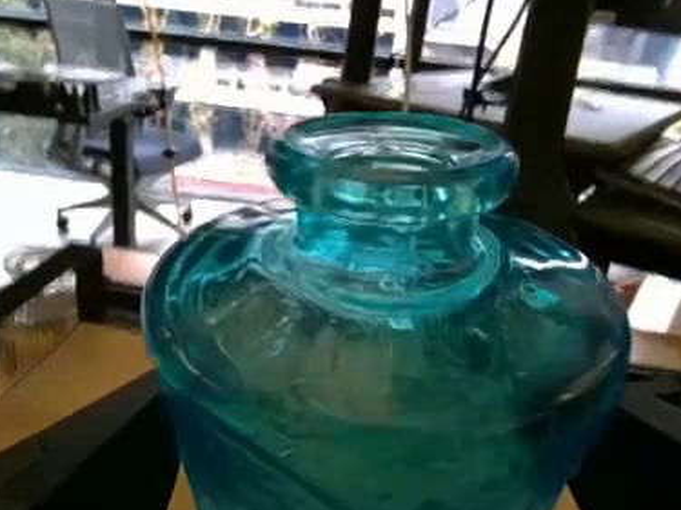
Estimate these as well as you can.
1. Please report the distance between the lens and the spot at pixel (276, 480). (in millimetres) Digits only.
76
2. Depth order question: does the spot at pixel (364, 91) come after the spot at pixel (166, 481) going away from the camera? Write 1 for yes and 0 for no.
1
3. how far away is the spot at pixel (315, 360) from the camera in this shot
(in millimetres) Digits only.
74
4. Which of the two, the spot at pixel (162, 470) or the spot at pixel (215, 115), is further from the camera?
spot at pixel (215, 115)
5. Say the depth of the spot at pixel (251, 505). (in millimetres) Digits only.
80
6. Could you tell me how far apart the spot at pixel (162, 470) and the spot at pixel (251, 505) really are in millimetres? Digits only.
17
